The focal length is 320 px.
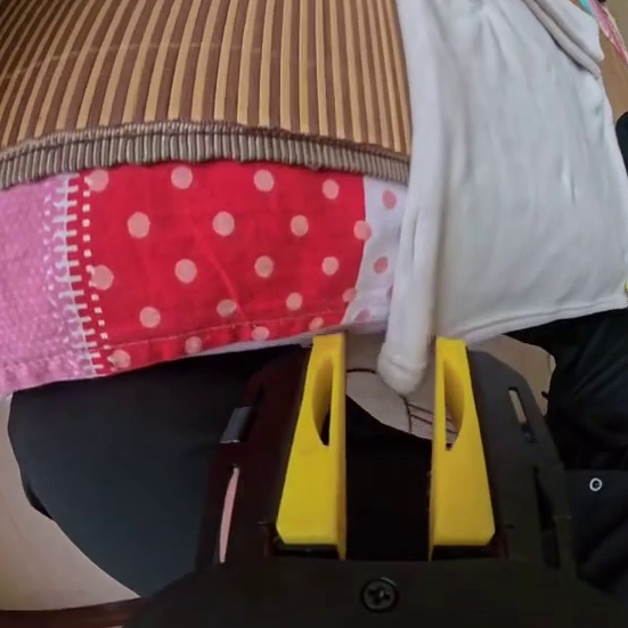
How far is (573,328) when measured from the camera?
1.869 ft

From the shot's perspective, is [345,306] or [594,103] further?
[594,103]

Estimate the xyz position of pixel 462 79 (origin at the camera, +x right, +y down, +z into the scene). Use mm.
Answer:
(104, -193, 202)

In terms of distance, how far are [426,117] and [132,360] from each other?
0.23 meters

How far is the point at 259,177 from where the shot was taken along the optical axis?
0.15 metres

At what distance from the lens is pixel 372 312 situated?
0.709 feet

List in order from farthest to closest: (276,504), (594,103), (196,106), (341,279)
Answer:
(594,103), (341,279), (196,106), (276,504)

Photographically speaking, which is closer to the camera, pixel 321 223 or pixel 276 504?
pixel 276 504

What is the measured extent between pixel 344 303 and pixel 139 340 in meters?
0.12

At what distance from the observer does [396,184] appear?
0.615 feet

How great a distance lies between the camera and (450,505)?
59mm

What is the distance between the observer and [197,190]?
0.14m

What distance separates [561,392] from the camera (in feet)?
1.84

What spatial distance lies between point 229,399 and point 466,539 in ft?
0.52

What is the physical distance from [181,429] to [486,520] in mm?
155

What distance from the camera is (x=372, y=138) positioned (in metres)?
0.17

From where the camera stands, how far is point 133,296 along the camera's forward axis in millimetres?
144

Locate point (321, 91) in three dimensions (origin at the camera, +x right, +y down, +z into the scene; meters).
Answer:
(-0.002, -0.126, 0.162)

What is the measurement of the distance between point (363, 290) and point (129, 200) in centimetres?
14.2

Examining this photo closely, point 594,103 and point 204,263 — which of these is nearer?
point 204,263

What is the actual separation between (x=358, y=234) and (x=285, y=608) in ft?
0.58

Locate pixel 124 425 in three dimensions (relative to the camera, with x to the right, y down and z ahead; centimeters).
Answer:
(-10.4, 5.5, 15.4)

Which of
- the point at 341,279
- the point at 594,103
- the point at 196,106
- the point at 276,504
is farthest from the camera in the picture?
the point at 594,103
